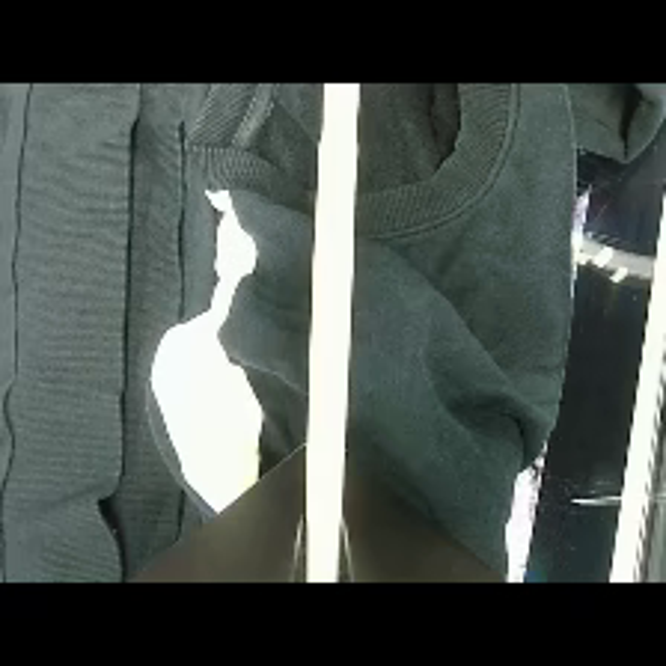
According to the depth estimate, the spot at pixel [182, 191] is 30.7 centimeters from the camera.
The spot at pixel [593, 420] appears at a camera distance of 36.1 centimeters.
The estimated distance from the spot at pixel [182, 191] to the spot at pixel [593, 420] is 23.0 centimeters.
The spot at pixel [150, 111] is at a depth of 31.5 centimeters.
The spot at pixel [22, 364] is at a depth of 29.5 centimeters.
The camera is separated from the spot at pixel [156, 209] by 30.5 centimeters.
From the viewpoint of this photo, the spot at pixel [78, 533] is 27.8 centimeters away.
